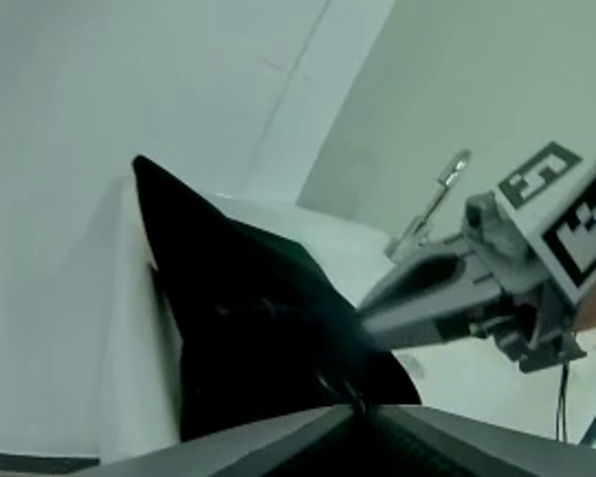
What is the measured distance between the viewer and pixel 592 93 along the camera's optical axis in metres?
0.96

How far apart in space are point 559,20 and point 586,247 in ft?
3.61

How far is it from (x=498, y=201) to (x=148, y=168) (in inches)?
10.98

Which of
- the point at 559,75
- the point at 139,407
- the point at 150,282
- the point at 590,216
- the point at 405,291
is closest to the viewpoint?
the point at 590,216

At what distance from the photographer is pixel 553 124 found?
3.119 ft

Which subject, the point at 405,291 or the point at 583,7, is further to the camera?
the point at 583,7

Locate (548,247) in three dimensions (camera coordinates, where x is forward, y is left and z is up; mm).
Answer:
(154, -140, -5)

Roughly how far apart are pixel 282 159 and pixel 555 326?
43.7 cm

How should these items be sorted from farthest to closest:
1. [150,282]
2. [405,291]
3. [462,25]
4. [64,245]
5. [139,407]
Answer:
1. [462,25]
2. [64,245]
3. [150,282]
4. [405,291]
5. [139,407]

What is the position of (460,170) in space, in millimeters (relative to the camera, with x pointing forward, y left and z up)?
(484, -258, 112)

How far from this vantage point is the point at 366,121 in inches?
27.47

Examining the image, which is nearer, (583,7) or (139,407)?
(139,407)

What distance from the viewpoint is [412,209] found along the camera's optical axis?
0.89 meters

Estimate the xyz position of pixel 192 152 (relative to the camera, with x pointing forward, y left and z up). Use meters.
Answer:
(0.462, 0.150, 0.120)

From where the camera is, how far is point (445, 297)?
202 millimetres

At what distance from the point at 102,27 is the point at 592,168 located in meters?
0.50

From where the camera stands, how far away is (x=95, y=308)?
1.705 feet

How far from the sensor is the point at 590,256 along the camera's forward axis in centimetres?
15.1

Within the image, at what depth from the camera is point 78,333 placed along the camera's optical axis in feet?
1.73

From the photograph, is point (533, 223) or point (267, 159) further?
point (267, 159)

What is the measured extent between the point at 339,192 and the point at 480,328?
1.932 feet

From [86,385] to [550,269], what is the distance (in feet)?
2.48

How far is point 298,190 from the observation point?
21.92 inches
